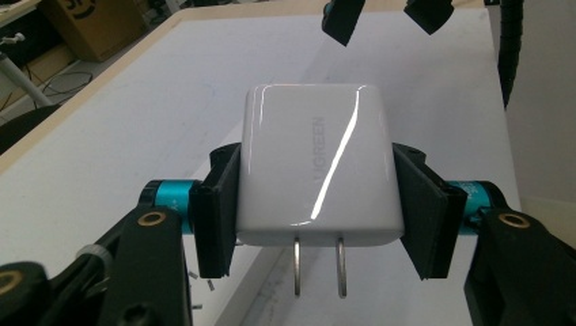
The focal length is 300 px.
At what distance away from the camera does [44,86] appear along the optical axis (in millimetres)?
2037

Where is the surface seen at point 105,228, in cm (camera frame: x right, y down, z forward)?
(-15.8, 5.7, 25.4)

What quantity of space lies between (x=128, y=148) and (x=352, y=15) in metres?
0.265

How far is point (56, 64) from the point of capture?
2.115 meters

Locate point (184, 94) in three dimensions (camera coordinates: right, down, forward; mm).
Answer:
(-133, -88, 376)

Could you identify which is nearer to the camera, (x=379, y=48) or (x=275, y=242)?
(x=275, y=242)

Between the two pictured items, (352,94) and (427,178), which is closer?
(427,178)

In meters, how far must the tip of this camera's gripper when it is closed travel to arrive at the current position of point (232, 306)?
0.101

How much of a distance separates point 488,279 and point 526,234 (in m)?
0.013

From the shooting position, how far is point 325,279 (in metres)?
0.191

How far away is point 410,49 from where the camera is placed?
34.5cm

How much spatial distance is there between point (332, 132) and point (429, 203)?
38 millimetres

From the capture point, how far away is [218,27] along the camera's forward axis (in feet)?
1.639

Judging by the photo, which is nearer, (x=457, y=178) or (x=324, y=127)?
(x=324, y=127)

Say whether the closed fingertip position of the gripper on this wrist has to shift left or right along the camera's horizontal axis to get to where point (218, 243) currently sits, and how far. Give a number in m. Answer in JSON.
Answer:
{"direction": "left", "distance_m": 0.028}

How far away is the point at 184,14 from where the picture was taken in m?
0.580

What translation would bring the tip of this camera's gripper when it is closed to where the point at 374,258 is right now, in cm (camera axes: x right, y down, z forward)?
(4.7, 5.5, 8.0)

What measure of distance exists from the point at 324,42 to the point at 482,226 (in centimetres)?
37.0

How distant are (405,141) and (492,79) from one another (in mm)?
121

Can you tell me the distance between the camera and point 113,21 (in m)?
2.159

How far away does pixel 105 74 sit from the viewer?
466 mm

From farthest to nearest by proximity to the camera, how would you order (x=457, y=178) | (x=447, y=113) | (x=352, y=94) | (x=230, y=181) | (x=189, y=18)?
(x=189, y=18) → (x=447, y=113) → (x=457, y=178) → (x=352, y=94) → (x=230, y=181)

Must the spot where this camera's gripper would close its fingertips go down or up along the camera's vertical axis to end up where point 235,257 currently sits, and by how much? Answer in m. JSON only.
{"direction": "down", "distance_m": 0.050}

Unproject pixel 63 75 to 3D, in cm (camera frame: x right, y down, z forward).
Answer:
(-161.2, -62.8, 209.3)

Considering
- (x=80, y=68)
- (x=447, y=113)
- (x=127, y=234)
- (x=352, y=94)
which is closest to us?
(x=127, y=234)

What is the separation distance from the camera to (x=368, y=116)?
4.00 inches

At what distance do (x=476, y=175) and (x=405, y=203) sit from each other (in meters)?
0.167
